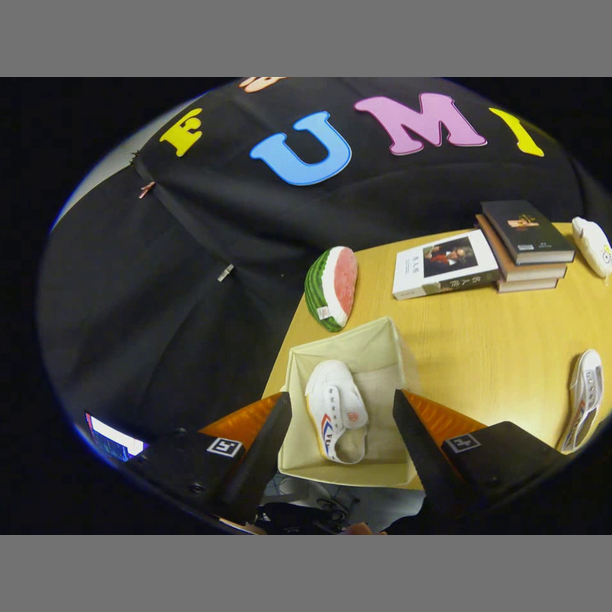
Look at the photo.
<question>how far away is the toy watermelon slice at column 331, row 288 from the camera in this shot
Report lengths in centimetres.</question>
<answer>Roughly 54.8cm.</answer>
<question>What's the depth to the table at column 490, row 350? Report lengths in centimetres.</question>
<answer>Roughly 27.7cm.</answer>
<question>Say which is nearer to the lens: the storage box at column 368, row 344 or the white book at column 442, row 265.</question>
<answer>That's the storage box.</answer>
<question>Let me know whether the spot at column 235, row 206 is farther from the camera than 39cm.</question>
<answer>Yes.</answer>
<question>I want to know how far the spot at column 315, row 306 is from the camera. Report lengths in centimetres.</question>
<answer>Roughly 58.2cm from the viewpoint.</answer>
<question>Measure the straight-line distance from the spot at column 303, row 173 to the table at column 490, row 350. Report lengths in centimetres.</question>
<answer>Roughly 82.0cm.</answer>
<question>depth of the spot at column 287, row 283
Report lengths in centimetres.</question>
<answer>That's 107.2cm.</answer>
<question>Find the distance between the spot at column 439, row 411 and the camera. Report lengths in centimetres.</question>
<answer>Maybe 9.0cm.</answer>
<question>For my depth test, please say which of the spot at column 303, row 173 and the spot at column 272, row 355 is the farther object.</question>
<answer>It's the spot at column 272, row 355.</answer>
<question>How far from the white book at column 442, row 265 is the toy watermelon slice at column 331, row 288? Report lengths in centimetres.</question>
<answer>Approximately 29.6cm.</answer>
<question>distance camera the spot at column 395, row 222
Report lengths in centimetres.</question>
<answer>Somewhere near 67.5cm.</answer>
